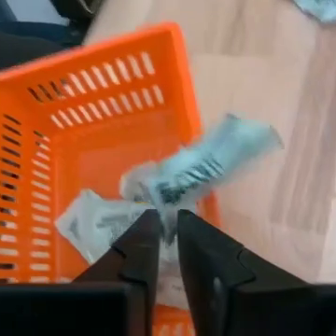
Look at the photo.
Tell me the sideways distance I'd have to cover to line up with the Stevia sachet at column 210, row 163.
Right: 0.014 m
